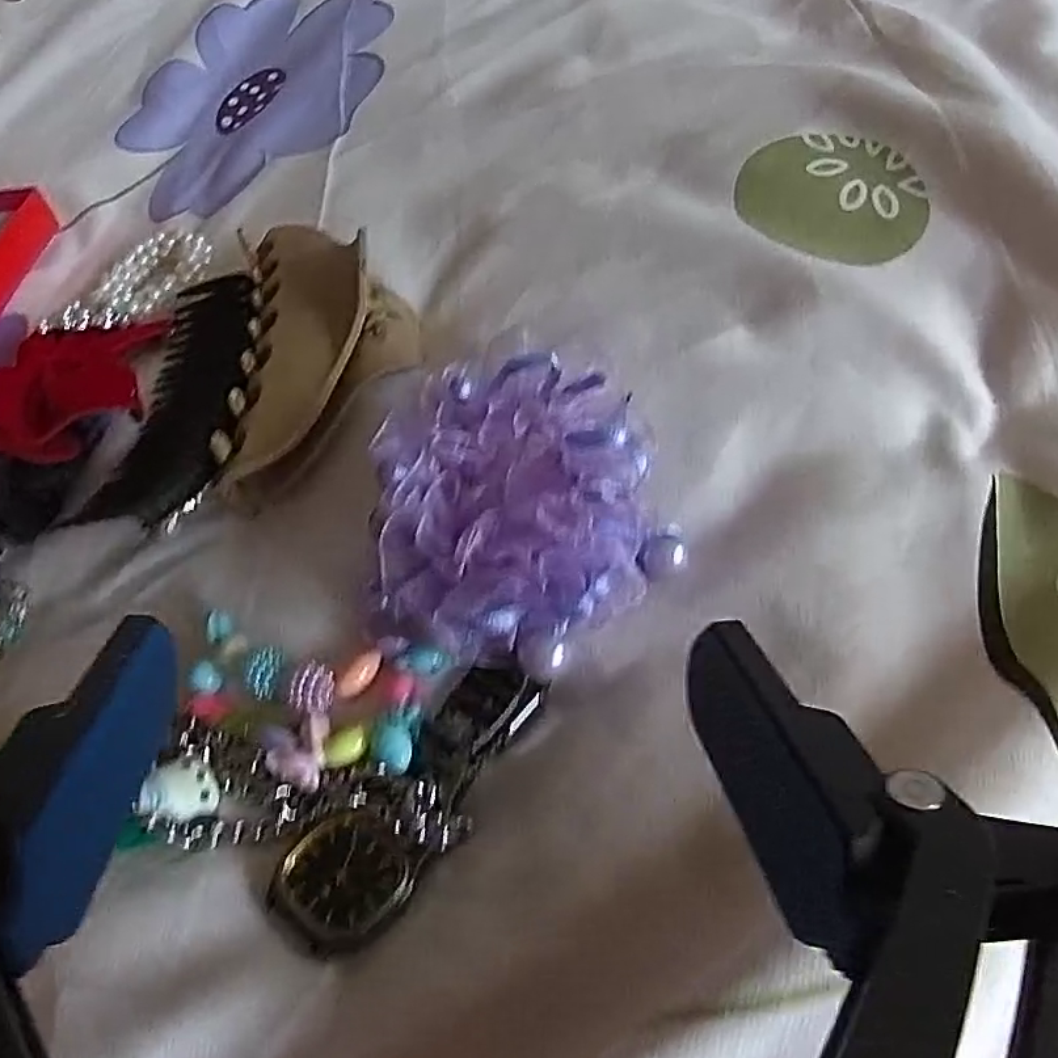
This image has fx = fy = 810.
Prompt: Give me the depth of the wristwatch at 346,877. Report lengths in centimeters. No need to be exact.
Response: 16cm

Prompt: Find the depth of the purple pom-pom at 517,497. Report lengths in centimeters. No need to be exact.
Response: 18cm

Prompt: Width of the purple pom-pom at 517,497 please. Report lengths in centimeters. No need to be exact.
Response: 7cm

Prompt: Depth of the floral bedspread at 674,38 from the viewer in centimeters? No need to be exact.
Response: 31cm

